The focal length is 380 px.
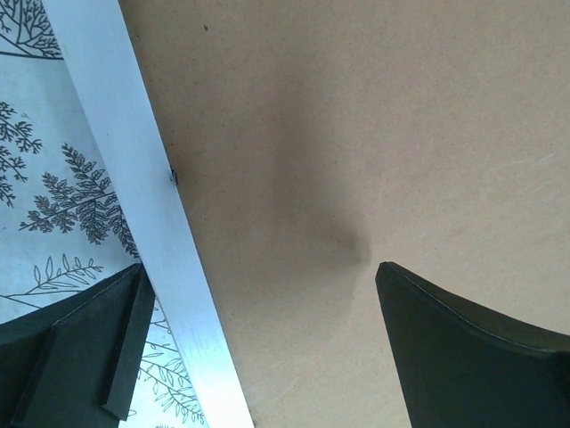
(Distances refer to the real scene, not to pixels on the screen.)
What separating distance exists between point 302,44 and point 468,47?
6.8cm

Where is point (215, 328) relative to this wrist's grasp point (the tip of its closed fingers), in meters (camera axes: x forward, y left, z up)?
(0.005, 0.021, -0.026)

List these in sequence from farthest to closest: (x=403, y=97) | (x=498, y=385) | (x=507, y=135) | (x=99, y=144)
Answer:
1. (x=507, y=135)
2. (x=403, y=97)
3. (x=99, y=144)
4. (x=498, y=385)

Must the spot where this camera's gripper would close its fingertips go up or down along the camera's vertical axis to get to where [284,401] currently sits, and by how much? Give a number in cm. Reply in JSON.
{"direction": "down", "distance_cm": 7.1}

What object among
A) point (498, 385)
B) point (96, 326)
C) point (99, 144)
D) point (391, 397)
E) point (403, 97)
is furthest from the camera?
point (391, 397)

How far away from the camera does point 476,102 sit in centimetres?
15.8

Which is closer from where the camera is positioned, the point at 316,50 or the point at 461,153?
the point at 316,50

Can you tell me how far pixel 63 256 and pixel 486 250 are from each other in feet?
0.617

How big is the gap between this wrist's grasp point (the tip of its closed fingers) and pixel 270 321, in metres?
0.030

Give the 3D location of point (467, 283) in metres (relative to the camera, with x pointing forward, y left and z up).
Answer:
(0.196, -0.092, -0.035)

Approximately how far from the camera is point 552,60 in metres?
0.164

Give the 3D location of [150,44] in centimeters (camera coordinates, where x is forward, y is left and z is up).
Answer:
(11.4, 4.1, 5.1)

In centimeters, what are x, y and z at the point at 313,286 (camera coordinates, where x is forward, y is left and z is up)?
(16.4, -1.2, -3.1)

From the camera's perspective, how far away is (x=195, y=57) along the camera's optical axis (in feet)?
0.392

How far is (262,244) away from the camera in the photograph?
0.149m

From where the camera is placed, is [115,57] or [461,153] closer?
[115,57]

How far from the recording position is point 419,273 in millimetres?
184

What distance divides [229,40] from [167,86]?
24 mm

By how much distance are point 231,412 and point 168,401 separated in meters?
0.030

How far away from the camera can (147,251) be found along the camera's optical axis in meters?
0.131

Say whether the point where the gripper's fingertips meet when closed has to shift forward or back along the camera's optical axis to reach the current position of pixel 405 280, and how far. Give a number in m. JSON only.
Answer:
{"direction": "back", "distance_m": 0.029}

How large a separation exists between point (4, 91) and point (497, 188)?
19.6cm

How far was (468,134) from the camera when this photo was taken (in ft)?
0.530

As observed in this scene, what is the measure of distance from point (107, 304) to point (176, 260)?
0.036 metres

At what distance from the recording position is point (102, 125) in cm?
11.6

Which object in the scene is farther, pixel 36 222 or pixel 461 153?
pixel 461 153

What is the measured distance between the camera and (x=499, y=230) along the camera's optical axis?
0.187 m
